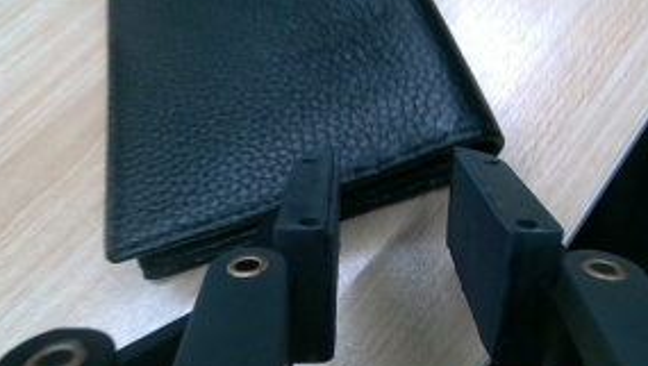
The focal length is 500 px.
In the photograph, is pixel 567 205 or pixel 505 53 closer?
pixel 567 205

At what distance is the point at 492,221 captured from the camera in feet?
0.25

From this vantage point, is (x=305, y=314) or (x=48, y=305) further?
(x=48, y=305)

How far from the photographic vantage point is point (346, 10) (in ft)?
0.43

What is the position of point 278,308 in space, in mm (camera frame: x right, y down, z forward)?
(-5, 15, 61)

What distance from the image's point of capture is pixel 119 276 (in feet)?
0.44

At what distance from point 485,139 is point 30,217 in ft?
0.43

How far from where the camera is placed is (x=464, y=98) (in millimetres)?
103

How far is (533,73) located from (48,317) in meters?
0.14

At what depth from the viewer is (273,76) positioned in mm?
124

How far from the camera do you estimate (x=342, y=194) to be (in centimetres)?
11.8

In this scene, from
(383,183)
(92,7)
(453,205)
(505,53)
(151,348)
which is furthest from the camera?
(92,7)

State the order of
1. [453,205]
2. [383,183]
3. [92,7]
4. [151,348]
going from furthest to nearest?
[92,7] > [383,183] > [453,205] > [151,348]

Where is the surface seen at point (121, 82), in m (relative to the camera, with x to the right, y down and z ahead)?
(-0.057, -0.029, 0.142)

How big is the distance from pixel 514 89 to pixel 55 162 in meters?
0.14

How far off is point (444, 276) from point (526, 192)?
0.04 m

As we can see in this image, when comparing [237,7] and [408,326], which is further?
[237,7]

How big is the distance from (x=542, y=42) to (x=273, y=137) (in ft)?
0.28

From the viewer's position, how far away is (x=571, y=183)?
0.12 m

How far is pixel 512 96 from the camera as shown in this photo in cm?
13.1

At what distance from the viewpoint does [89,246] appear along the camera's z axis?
14.0 cm

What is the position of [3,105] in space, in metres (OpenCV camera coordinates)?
(-0.112, -0.027, 0.177)

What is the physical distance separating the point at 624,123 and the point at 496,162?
2.16 inches
